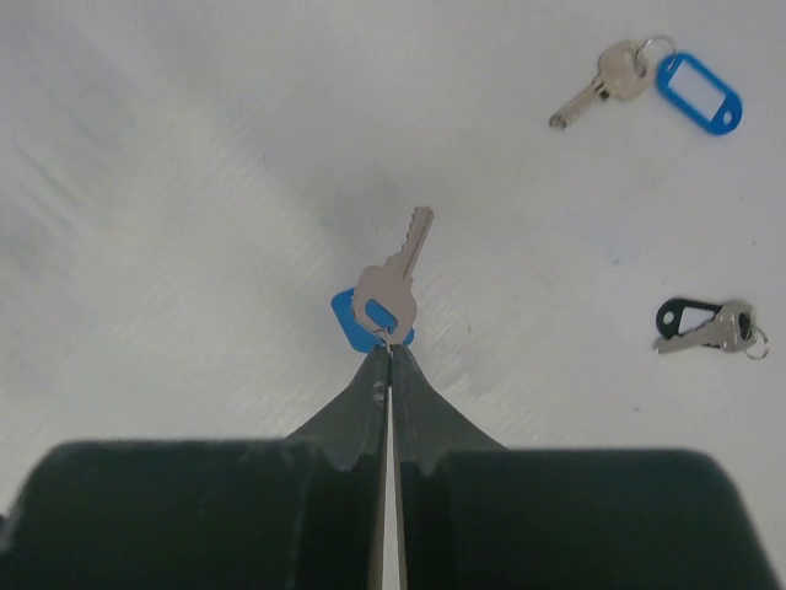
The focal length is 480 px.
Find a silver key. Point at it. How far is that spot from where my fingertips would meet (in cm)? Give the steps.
Where the fingertips would meet: at (390, 358), depth ≈ 14.9 cm
Silver key: at (730, 331), depth ≈ 23.7 cm
Ahead = object depth − fingertip depth = 23.7 − 14.9 = 8.8 cm
Right of the fingertips ≈ 16.9 cm
Down from the fingertips ≈ -0.3 cm
Total distance = √(ahead² + right² + down²) = √(8.8² + 16.9² + (-0.3)²) = 19.1 cm
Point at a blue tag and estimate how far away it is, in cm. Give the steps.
Pixel: (685, 82)
Opposite edges: (661, 61), (737, 126)
Size in pixels = √((737 − 661)² + (126 − 61)²) = 100 px
Actual size ≈ 4.9 cm
Depth = focal length × actual size / size in pixels = 480 × 4.9 / 100 = 23.5 cm
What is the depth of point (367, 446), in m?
0.07
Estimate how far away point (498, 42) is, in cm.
21.6
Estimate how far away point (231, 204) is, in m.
0.22
